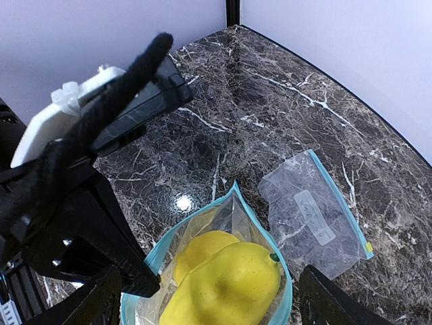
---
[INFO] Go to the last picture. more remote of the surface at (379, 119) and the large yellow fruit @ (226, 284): The surface at (379, 119)
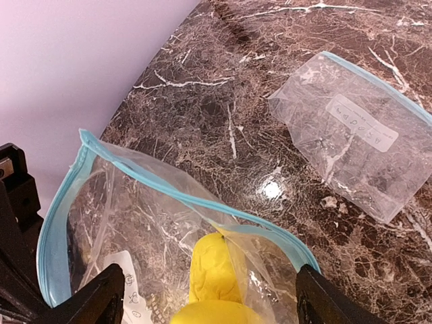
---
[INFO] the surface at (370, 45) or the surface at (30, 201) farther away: The surface at (370, 45)
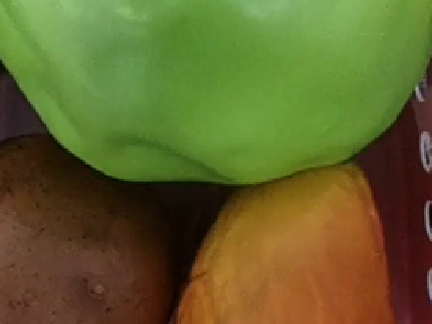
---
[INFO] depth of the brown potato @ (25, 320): 0.087 m
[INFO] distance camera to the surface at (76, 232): 0.095 m
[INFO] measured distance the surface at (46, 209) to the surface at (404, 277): 0.084 m
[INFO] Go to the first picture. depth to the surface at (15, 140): 0.102 m
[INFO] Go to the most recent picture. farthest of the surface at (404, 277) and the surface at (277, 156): The surface at (404, 277)
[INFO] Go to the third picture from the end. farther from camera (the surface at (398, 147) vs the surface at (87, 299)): The surface at (398, 147)
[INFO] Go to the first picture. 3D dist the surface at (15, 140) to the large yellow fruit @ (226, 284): 0.150 m
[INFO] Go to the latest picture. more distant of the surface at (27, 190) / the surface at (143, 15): The surface at (27, 190)
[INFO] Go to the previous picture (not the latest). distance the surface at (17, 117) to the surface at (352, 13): 0.681 m
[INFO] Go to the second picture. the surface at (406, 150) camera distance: 0.168 m
